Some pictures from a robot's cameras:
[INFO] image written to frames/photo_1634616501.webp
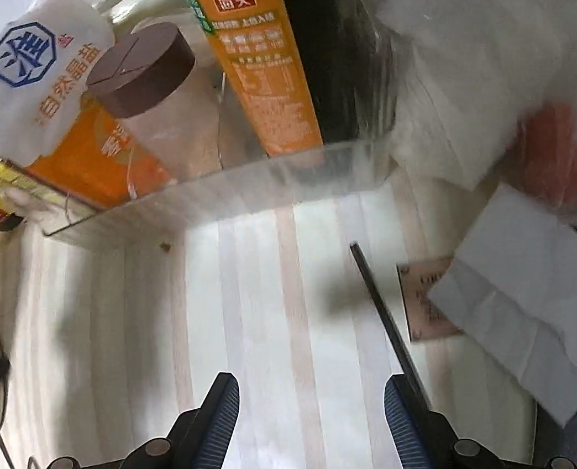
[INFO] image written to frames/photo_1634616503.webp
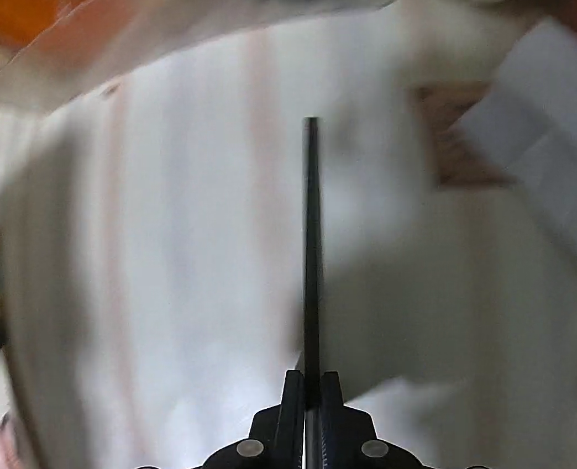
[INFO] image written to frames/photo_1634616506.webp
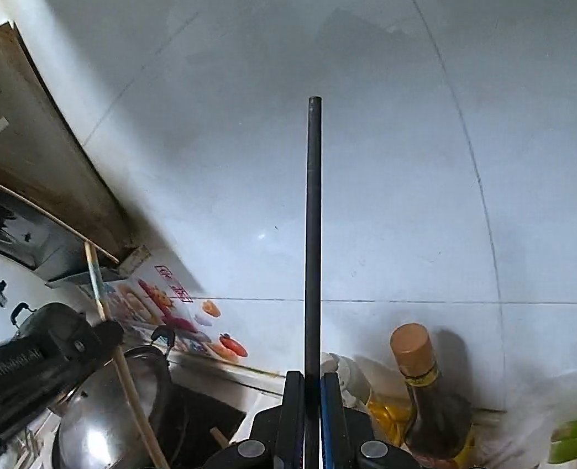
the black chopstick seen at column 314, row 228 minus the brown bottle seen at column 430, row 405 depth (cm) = -14.0
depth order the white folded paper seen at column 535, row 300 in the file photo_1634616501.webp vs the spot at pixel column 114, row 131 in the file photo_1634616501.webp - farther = spot at pixel column 114, row 131 in the file photo_1634616501.webp
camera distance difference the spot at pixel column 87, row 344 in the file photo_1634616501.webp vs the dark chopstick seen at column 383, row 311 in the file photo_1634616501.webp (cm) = 5.0
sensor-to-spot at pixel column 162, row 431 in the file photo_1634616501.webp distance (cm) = 22.6
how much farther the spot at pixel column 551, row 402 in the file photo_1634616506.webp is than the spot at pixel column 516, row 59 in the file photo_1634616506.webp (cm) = 8.9
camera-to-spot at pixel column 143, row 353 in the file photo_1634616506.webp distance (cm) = 62.5
